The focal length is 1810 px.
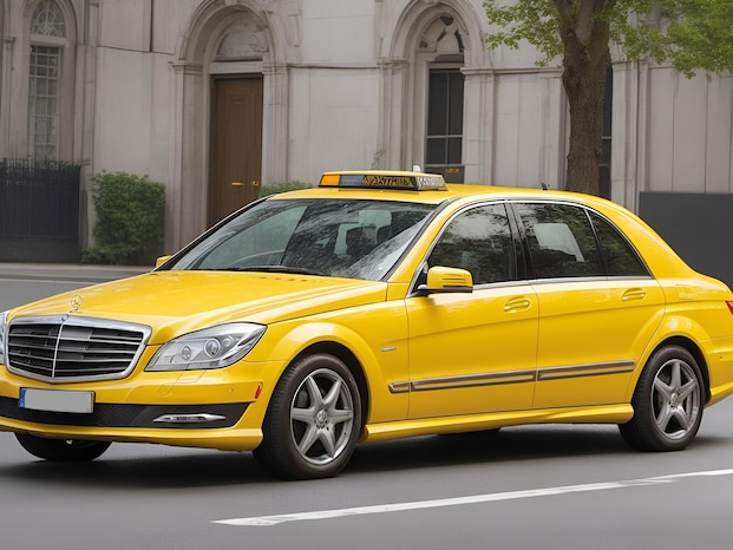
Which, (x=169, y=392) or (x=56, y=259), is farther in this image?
(x=56, y=259)

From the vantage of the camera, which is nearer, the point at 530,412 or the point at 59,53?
the point at 530,412

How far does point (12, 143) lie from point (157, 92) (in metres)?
3.17

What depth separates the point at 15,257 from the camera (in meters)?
34.9

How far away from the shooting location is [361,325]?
367 inches

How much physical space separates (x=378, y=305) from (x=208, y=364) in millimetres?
1141

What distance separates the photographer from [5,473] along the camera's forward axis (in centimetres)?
938

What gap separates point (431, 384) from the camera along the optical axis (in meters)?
9.71

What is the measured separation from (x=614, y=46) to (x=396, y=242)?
67.6 feet

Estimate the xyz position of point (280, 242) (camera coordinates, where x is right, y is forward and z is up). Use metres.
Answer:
(-0.49, 10.21, 0.18)

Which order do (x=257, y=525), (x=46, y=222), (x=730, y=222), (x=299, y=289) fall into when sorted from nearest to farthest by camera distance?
(x=257, y=525)
(x=299, y=289)
(x=730, y=222)
(x=46, y=222)

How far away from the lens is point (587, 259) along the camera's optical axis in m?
10.9

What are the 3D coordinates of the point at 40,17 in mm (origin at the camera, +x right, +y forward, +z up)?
(-6430, 35783, 5090)

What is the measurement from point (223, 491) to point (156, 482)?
20.2 inches

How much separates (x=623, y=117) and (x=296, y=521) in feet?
75.1

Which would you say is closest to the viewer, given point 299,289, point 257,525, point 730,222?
point 257,525

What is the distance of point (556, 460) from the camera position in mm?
10484

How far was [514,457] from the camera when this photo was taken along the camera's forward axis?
10.6 meters

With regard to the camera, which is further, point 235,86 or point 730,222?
point 235,86

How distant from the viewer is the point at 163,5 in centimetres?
3641

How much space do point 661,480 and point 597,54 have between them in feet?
48.2

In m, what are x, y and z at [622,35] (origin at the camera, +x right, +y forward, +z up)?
(4.07, 28.78, 3.79)

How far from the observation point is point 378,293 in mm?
9500
